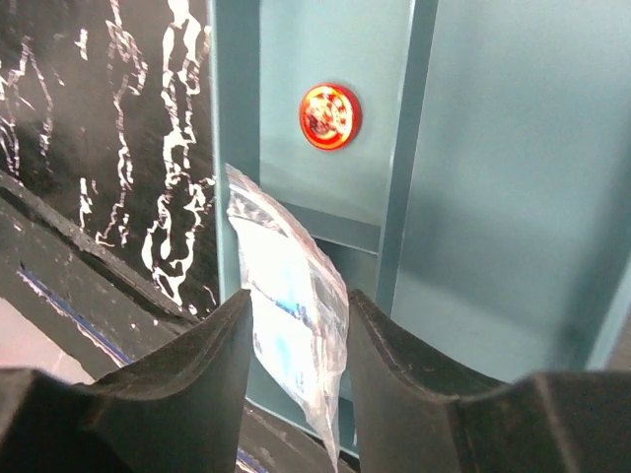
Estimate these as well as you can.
Question: how far between the spot at pixel (219, 353) and the spot at pixel (502, 53)
[millimeters] A rough figure will do. Just the number.
Answer: 130

Question: Camera distance of the spot at pixel (90, 329) (millimeters)? A rough figure will do. Just the number.
Answer: 354

Question: Report the depth value at the spot at pixel (48, 33). [millimeters] A rough figure will do. Just the number.
Answer: 252

